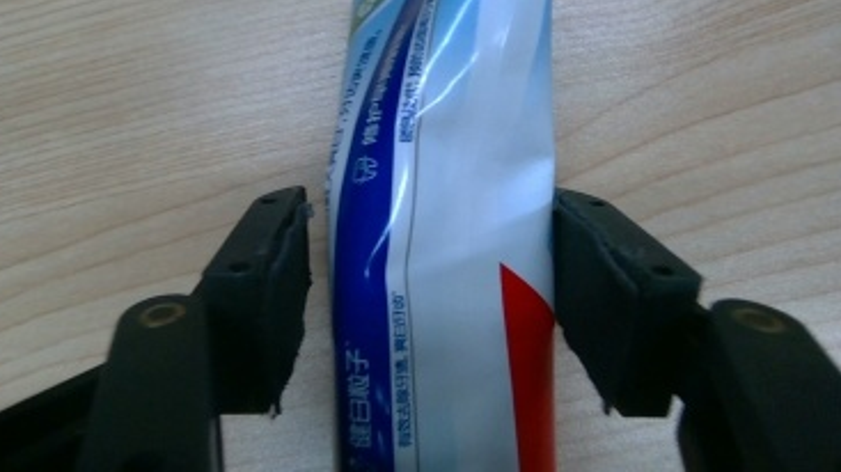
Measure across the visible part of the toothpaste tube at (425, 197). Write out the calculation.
True span ≈ 3.8 cm
Edges: (328, 197), (551, 197)
Span in pixels = 551 − 328 = 223 px
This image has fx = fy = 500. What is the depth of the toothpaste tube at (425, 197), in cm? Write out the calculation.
Distance from the camera = focal length × true span / span in pixels = 500 × 3.8 / 223 = 8.5 cm
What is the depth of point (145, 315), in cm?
6.6
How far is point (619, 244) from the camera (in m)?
0.074
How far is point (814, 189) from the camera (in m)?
0.107
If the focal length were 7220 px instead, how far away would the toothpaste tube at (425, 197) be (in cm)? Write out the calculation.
Distance from the camera = focal length × true span / span in pixels = 7220 × 3.8 / 223 = 123.0 cm
